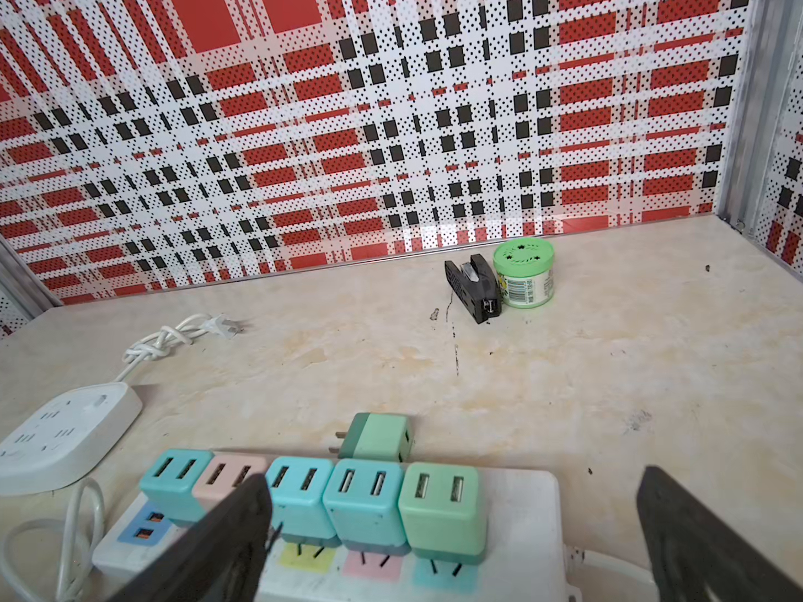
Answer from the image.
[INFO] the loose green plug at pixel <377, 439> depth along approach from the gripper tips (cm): 13.8
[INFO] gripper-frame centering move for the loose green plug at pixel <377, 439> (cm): left: 5.2, down: 13.6
